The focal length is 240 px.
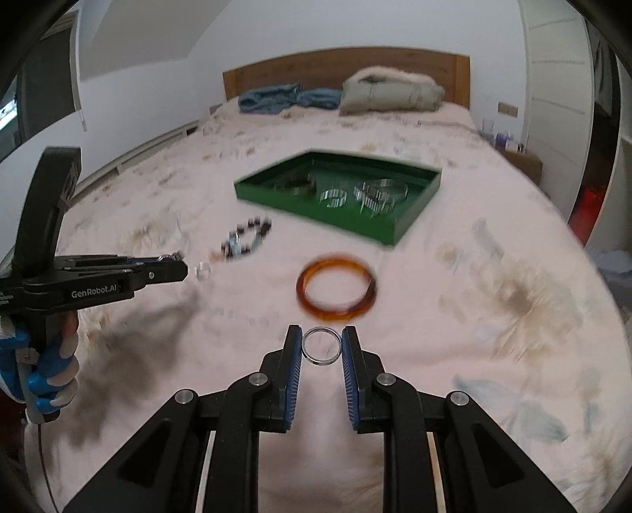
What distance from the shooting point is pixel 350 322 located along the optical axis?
197mm

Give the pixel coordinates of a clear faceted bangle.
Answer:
(203, 272)

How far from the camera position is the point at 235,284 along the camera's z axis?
0.805ft

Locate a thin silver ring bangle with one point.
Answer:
[322, 347]

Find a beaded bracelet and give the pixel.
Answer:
[247,238]

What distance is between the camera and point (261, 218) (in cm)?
34.2

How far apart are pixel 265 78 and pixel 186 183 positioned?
1.518 meters

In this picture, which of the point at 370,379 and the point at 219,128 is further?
the point at 219,128

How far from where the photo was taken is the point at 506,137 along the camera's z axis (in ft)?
3.282

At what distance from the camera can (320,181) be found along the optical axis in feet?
1.398

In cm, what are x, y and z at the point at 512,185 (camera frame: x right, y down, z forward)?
(42.5, -18.6, 39.4)

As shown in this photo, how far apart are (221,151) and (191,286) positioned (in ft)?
2.358

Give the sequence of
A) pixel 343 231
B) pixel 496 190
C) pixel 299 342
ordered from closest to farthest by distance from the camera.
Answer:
pixel 299 342
pixel 343 231
pixel 496 190

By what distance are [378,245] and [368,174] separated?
0.235m

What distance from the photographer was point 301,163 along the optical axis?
501mm

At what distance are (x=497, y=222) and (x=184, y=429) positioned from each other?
1.270 feet

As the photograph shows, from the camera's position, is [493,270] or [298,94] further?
[298,94]

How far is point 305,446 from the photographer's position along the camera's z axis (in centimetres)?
12.6

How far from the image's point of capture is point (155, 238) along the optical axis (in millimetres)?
337

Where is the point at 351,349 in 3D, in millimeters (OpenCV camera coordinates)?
(12, 34, 98)

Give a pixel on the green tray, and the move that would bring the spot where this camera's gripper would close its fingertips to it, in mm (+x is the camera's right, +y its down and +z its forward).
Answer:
(399, 232), offset (87, -78, 135)

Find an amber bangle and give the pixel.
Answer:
[336, 284]
